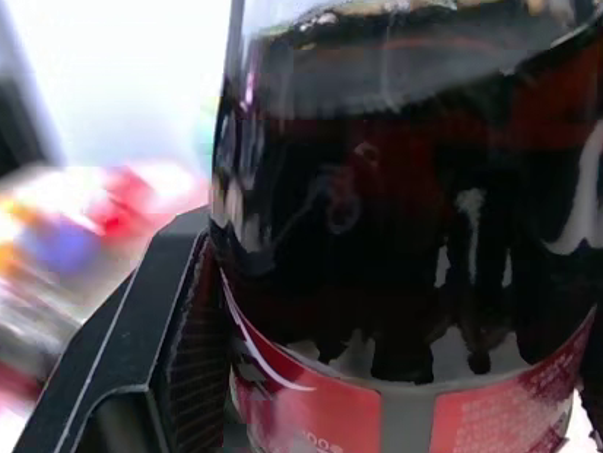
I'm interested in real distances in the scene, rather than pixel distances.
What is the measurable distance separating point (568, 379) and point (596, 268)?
0.01 m

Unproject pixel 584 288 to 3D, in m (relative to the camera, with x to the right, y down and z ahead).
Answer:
(0.031, 0.007, 0.064)

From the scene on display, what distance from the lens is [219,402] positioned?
3.03 inches

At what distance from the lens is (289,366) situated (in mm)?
66

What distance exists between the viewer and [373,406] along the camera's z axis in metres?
0.06

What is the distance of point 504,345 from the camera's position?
6.1 cm

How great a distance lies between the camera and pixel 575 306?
0.06 metres

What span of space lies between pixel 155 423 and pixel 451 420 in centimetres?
3.2

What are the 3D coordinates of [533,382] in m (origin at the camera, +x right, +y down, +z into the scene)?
(0.026, 0.017, 0.065)

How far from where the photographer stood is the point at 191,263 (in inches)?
2.88

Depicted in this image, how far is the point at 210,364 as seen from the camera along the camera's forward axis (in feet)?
0.24

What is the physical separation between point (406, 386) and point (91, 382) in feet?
0.11

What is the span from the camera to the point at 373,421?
0.06 m

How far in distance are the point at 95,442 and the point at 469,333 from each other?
3.9 centimetres

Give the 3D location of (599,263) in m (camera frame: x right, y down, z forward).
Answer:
(0.033, 0.004, 0.064)

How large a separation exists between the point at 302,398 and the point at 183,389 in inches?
0.53

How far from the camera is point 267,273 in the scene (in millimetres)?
63

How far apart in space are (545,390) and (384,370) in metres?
0.02
